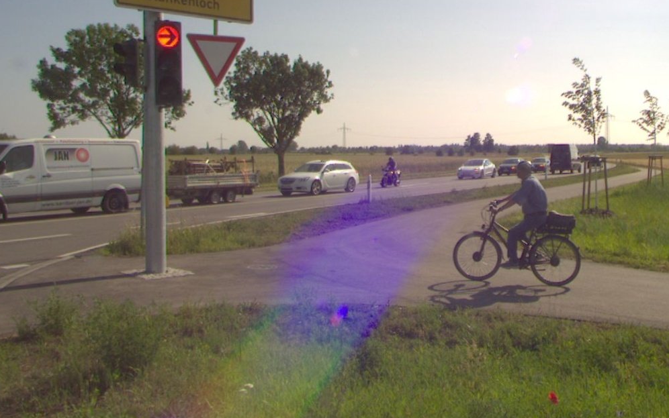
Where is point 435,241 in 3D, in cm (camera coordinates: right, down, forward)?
(219, 67, 1413)

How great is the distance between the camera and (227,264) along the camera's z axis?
10.9 meters

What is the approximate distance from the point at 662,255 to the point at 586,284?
3.13 m

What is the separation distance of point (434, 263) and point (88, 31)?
3450 cm

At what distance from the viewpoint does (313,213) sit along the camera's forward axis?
1941 cm

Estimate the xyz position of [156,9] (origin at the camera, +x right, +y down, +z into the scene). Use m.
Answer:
(-2.41, -2.65, 9.31)

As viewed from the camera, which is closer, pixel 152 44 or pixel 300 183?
pixel 300 183

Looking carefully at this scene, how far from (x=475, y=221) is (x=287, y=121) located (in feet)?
102

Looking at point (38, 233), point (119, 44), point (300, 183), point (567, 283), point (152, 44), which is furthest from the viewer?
point (152, 44)

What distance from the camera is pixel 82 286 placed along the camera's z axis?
28.8 ft

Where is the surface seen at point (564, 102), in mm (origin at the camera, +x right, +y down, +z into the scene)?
(7531, -3344, 20658)

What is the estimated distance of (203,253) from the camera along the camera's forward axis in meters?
12.0

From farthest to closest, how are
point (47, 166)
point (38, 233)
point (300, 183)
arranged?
point (300, 183) → point (47, 166) → point (38, 233)

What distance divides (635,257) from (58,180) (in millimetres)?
16066

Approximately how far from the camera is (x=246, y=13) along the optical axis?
33.0 ft

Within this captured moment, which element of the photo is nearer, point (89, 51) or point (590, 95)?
point (590, 95)

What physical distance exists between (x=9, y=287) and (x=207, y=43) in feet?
13.1

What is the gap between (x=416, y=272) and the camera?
10.2 m

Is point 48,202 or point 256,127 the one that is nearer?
point 48,202

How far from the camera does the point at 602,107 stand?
1943 cm

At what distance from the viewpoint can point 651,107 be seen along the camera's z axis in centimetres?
3079

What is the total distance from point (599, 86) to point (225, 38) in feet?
47.6

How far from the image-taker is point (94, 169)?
69.4ft
